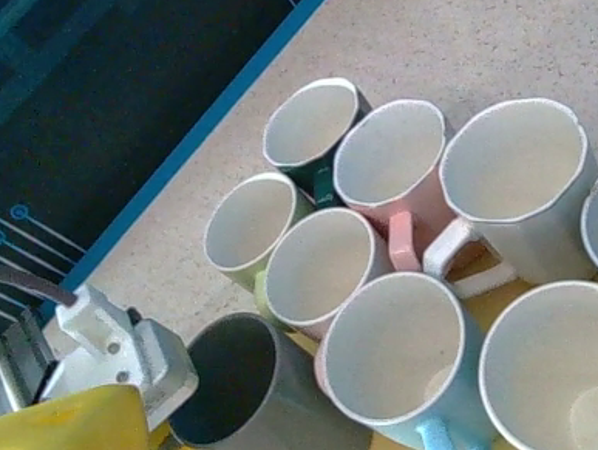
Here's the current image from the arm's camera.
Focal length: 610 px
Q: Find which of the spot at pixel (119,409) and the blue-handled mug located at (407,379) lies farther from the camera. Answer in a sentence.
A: Of the pair the spot at pixel (119,409) and the blue-handled mug located at (407,379), the one farther out is the blue-handled mug located at (407,379).
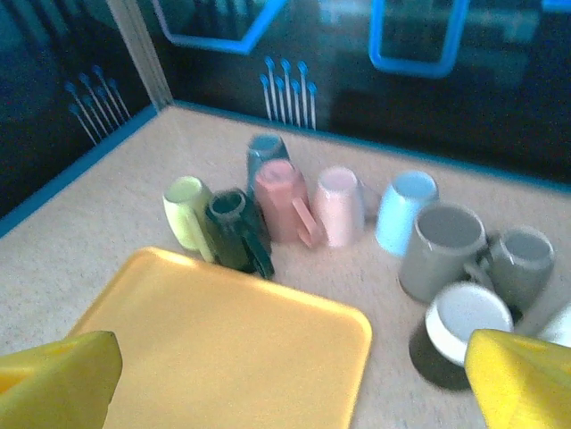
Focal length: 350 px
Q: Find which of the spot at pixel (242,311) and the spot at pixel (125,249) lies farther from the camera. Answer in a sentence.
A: Of the pair the spot at pixel (242,311) and the spot at pixel (125,249), the one farther out is the spot at pixel (125,249).
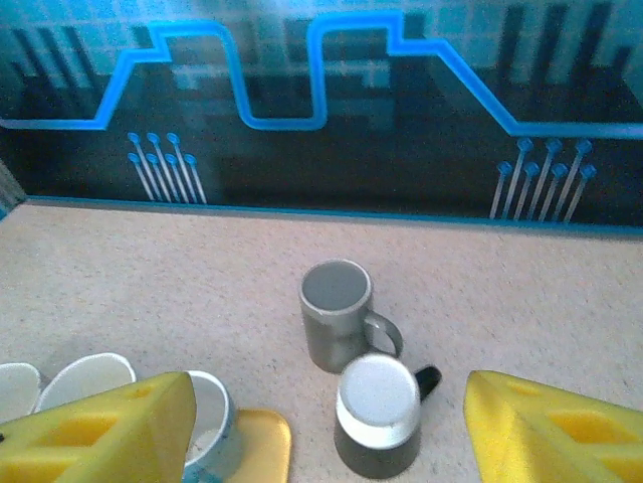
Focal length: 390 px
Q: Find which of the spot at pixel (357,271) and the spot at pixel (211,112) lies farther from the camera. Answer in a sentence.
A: Of the pair the spot at pixel (357,271) and the spot at pixel (211,112), the one farther out is the spot at pixel (211,112).
